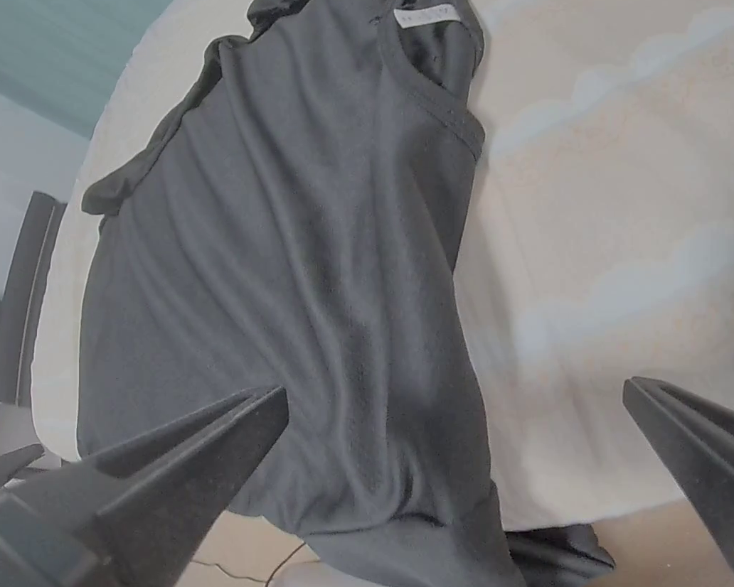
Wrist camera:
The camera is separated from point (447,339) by 4.9 inches.
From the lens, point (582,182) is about 4.4 inches away.
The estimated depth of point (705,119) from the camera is 3.2 inches.
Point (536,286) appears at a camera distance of 4.7 inches.
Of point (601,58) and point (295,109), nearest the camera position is point (601,58).
